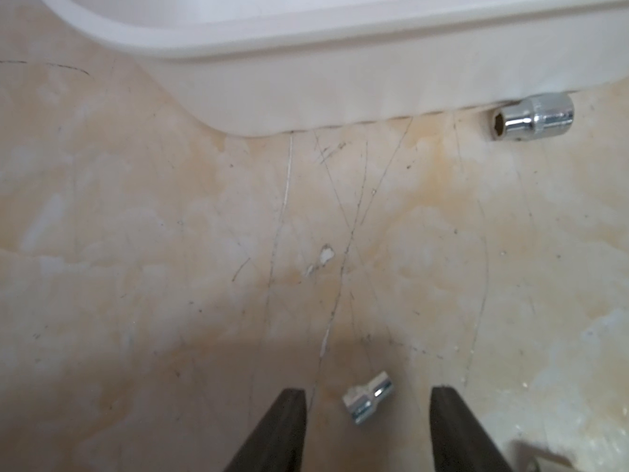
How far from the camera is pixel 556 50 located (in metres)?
0.094

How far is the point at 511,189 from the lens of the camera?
12.6 cm

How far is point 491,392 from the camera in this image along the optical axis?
11.1 centimetres

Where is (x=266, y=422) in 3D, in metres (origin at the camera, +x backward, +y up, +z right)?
(-0.082, -0.043, -0.011)

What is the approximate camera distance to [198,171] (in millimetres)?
152

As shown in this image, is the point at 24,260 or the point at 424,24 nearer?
the point at 424,24

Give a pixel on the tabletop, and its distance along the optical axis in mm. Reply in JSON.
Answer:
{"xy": [103, 239], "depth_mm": 151}

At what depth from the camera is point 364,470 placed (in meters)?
0.113

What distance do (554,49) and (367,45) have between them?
0.066 m

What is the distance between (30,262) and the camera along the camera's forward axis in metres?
0.154

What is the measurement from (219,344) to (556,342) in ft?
0.427

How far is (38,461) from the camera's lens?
0.134m

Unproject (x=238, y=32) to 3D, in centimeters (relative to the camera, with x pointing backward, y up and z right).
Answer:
(-8.0, 4.7, -1.8)

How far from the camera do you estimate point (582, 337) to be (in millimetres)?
109

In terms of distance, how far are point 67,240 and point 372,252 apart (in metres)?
0.129

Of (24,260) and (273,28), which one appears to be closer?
(273,28)

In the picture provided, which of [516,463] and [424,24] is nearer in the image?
[424,24]

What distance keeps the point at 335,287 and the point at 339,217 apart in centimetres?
2.8
